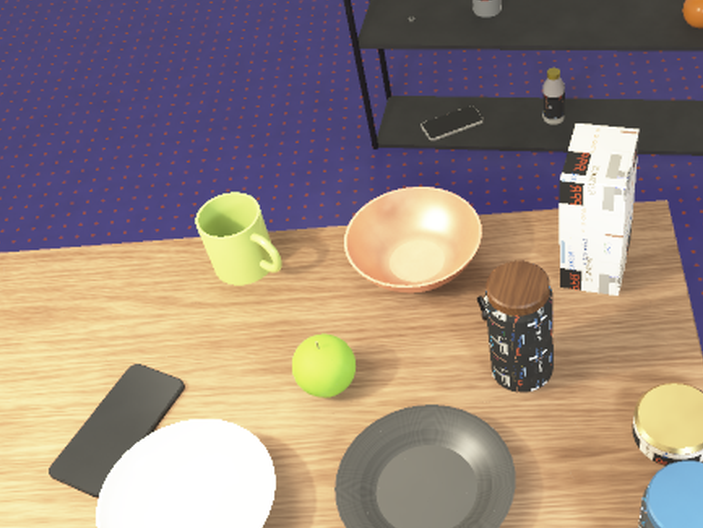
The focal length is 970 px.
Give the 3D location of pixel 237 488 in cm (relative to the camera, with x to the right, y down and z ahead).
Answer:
(-11.8, 23.3, 100.3)

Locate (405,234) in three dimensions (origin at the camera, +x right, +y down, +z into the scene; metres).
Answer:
(0.067, -0.036, 1.207)

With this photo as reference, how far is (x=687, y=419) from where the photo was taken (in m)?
0.929

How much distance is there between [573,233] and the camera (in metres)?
1.041

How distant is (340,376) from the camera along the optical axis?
1.028 meters

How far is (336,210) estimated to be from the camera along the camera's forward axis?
2274 millimetres

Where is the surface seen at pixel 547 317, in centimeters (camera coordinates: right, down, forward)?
(19.5, 5.3, 94.6)

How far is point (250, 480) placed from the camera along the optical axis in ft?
3.275

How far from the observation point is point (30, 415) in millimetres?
1122

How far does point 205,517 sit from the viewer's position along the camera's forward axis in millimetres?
987

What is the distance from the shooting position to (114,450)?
1057 mm

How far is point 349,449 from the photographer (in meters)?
0.991
